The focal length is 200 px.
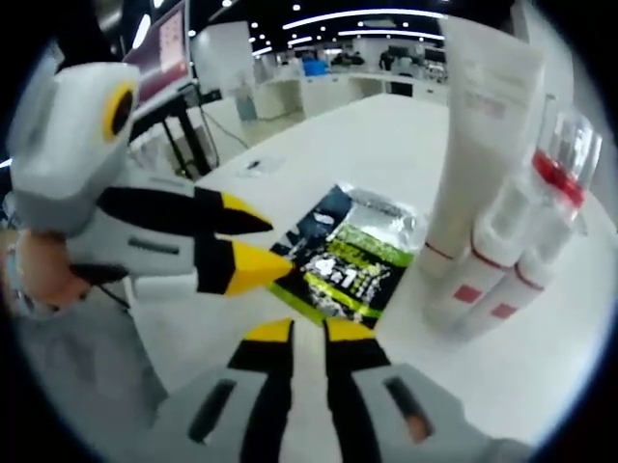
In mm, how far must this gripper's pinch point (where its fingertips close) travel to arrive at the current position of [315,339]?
25

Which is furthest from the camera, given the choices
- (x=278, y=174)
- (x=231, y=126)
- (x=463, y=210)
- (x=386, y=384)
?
(x=231, y=126)

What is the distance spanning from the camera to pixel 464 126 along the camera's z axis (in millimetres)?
70

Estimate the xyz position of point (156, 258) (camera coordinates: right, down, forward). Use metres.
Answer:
(-0.066, 0.012, 0.068)

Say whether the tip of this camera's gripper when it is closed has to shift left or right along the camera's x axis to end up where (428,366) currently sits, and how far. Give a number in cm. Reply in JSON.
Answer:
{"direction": "right", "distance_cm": 7.3}

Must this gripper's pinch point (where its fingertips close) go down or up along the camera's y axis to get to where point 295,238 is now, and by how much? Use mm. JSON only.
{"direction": "up", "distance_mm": 47}

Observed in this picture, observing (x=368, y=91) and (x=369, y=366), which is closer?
(x=369, y=366)

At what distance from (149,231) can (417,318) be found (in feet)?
0.593

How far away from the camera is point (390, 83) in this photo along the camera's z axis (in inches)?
91.52

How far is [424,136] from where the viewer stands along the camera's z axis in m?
0.359

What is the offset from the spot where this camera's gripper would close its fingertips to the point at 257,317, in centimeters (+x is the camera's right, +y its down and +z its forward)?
(-5.4, 1.6, 2.1)

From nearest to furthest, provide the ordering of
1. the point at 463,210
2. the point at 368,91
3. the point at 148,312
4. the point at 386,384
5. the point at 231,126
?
the point at 386,384 → the point at 463,210 → the point at 148,312 → the point at 231,126 → the point at 368,91

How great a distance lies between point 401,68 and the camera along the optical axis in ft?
7.775

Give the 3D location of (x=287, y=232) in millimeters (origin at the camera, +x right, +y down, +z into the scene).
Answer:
(-23, 3, 204)

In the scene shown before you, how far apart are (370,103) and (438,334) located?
0.739m

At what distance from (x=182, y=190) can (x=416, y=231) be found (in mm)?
206

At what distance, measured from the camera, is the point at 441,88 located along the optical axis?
1337mm

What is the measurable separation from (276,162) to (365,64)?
4506mm

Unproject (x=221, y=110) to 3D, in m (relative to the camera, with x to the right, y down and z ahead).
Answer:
(-0.848, -1.157, 1.567)

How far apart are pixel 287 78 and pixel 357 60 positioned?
205.1 centimetres

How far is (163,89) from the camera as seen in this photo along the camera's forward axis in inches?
11.01

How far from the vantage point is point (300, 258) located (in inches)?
7.12

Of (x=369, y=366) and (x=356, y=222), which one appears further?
(x=356, y=222)

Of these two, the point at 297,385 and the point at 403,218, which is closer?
the point at 297,385

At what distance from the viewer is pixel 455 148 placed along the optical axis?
0.269 ft

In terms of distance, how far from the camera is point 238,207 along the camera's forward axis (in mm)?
134

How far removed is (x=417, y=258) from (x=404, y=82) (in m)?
2.518
